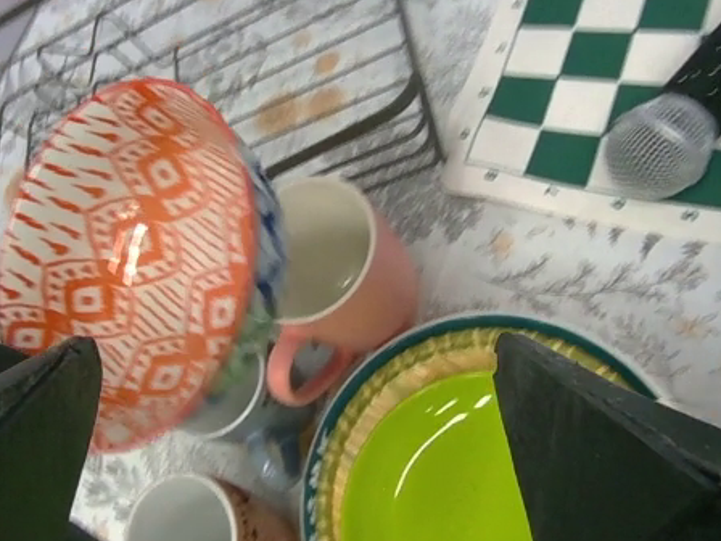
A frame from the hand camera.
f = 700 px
Can you tell how far the point at (715, 321) is from the camera?
1: 37.0 centimeters
2: 23.7 centimeters
3: 15.2 centimeters
Answer:
1
Say the depth of the point at (10, 60).
1: 544.5 centimeters
2: 277.9 centimeters
3: 141.8 centimeters
4: 72.4 centimeters
Answer:
4
Estimate depth: the point at (61, 15).
1: 45.7 centimeters
2: 71.5 centimeters
3: 111.9 centimeters
Answer:
2
Which lies at the greater depth: the point at (192, 124) or the point at (53, 2)?
1: the point at (192, 124)
2: the point at (53, 2)
Answer:
2
How far does the point at (383, 375) lie from the point of view of this shot?
1: 65.9 centimeters
2: 38.5 centimeters
3: 113.0 centimeters
4: 22.5 centimeters
Answer:
2
depth from camera for the point at (504, 404)
1: 14.6 centimeters
2: 20.7 centimeters
Answer:
1
Give me the direct distance from the point at (383, 375) to the point at (53, 2).
1: 100.5 centimeters
2: 60.3 centimeters
Answer:
2
